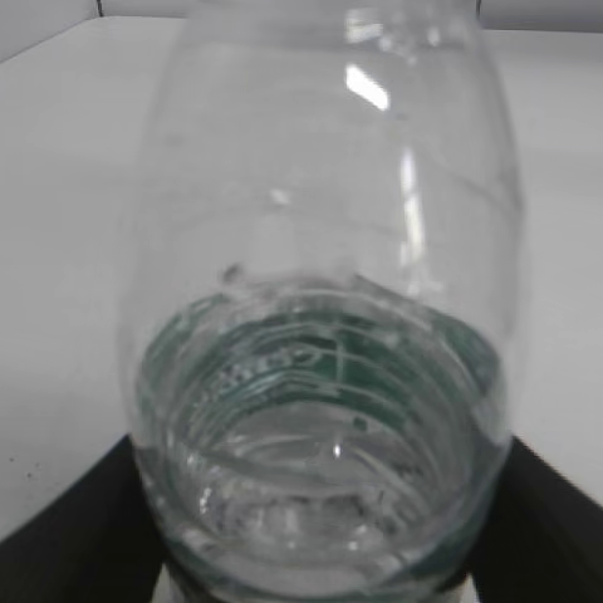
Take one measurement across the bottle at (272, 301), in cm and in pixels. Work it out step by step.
Real span: about 16.9 cm
Edges: (123, 301), (516, 301)
Span in pixels = 516 - 123 = 393 px
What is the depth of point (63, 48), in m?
0.592
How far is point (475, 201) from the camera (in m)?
0.330
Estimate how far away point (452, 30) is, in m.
0.555
